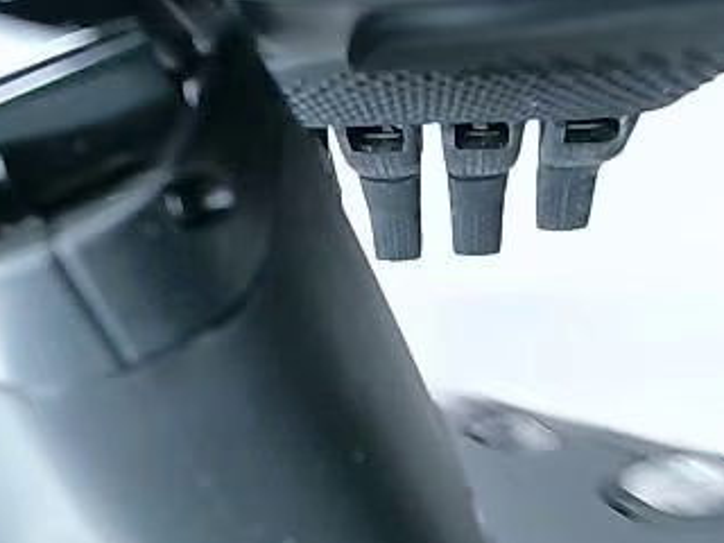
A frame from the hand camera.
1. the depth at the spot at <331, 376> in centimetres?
6.8
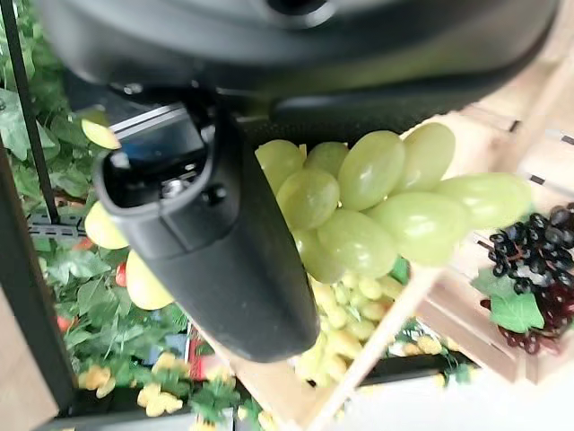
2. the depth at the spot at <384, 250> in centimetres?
9.6
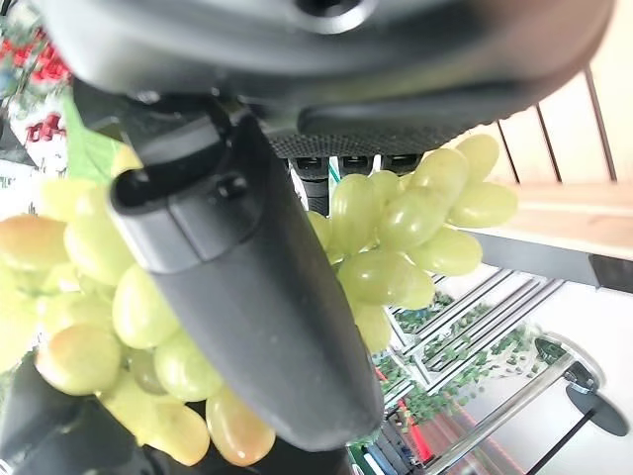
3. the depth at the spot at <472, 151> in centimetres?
12.1
